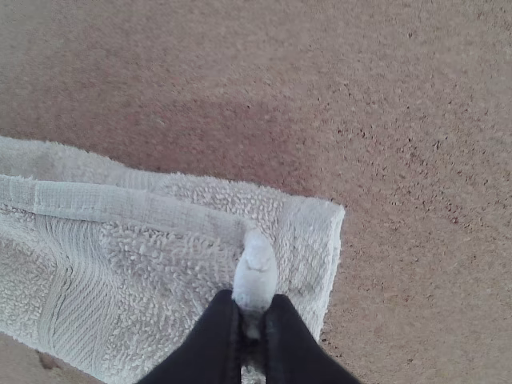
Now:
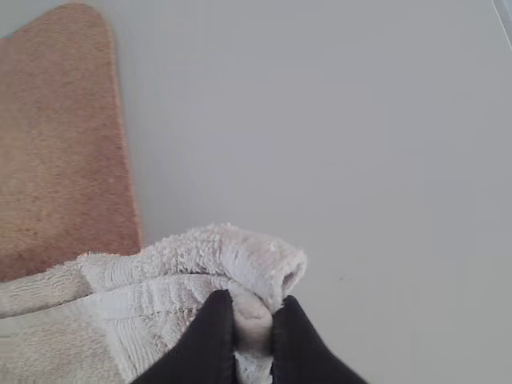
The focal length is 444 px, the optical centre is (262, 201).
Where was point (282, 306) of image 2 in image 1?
on the gripper
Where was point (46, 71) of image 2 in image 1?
out of view
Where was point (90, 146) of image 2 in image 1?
out of view
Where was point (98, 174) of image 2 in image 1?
out of view
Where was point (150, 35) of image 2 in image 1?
out of view
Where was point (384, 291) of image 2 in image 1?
out of view
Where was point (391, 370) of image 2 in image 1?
out of view
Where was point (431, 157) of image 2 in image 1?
out of view
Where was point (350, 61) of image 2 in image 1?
out of view
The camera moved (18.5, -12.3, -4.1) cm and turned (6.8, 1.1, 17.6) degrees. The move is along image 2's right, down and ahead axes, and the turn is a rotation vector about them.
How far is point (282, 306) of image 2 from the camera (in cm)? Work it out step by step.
Match in image 1: it moves with the camera, so can't triangulate
Depth by eye ≈ 8.4 cm
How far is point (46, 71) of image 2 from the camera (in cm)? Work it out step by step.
Match in image 1: out of view, so can't triangulate
Depth by eye ≈ 19.7 cm
